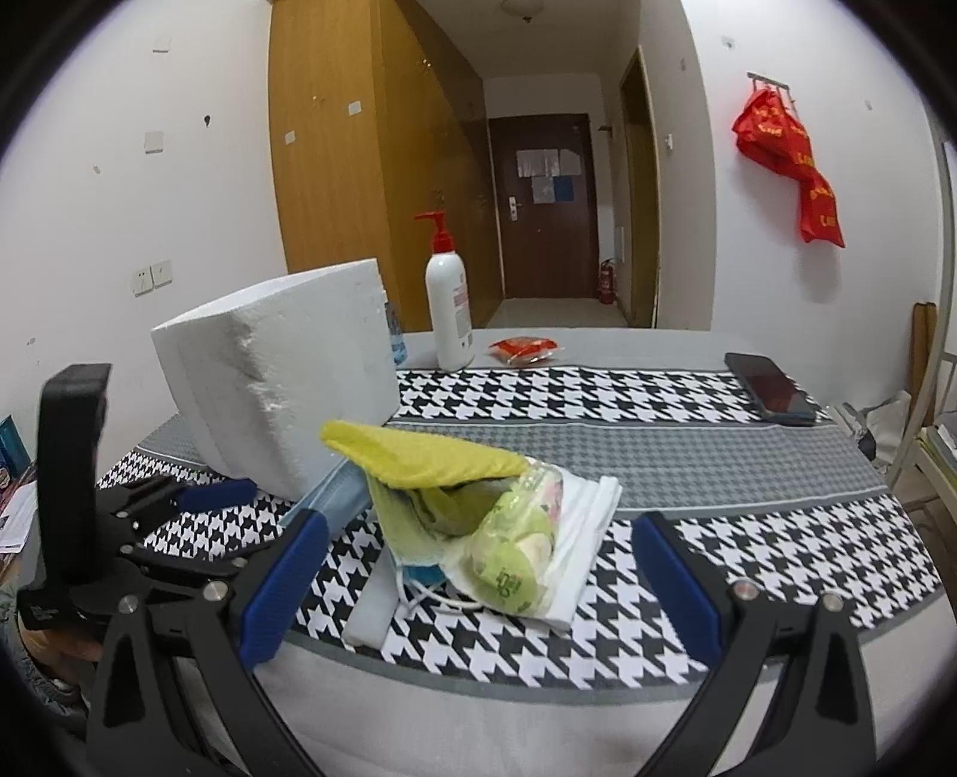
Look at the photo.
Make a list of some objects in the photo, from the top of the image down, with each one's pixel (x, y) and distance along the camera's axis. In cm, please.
1. white pump bottle: [447, 287], 41.1 cm
2. red fire extinguisher: [606, 296], 345.3 cm
3. clear plastic bottle: [399, 350], 51.3 cm
4. red snack packet: [520, 351], 44.2 cm
5. white foam box: [255, 374], 21.0 cm
6. black smartphone: [779, 401], 29.4 cm
7. yellow cloth: [399, 459], 15.0 cm
8. blue face mask: [343, 495], 22.6 cm
9. green plastic package: [508, 556], 16.6 cm
10. blue face mask: [414, 584], 17.9 cm

